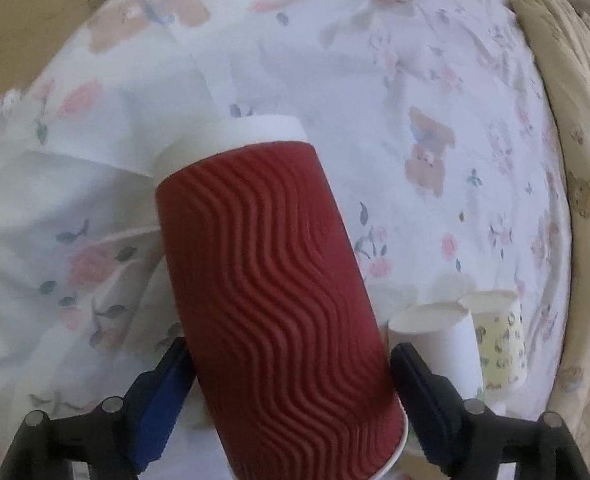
Can you tell how far the spot at column 113, row 386 is from the camera? Answer in cm. Just the number. 11
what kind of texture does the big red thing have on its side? wavy ridges
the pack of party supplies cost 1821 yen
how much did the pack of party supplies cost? 1821 yen
Camera distance of the spot at column 305, row 292? Answer in cm. Just the number. 8
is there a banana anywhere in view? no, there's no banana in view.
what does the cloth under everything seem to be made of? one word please fabric
At what distance from the camera does the spot at column 210, row 478 appear? Answer in cm. Just the number. 13
Camera-wise, the spot at column 511, row 249 or the red ribbed paper cup at column 277, row 304, which is closer? red ribbed paper cup at column 277, row 304
